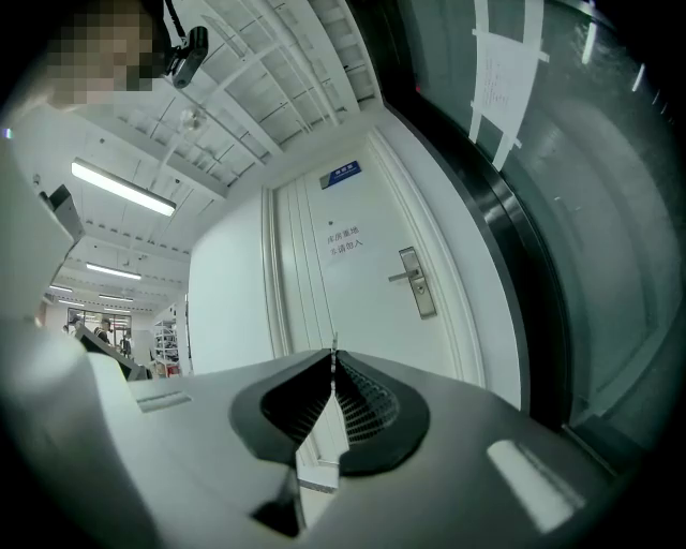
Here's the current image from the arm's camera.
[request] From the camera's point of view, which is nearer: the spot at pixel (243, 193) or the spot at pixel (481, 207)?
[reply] The spot at pixel (481, 207)
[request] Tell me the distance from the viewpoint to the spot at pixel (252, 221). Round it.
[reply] Around 123 centimeters
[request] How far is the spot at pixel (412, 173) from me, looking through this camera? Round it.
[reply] Around 75 centimeters
